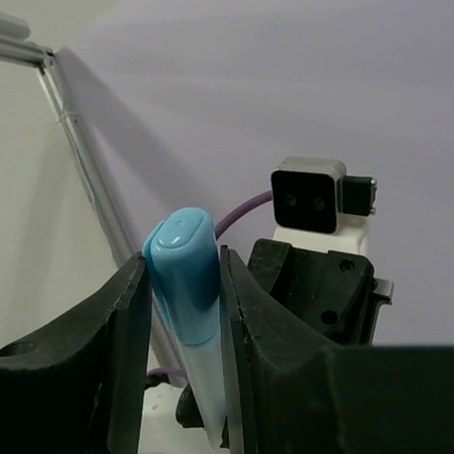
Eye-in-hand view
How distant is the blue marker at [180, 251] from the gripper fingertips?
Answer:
0.9 in.
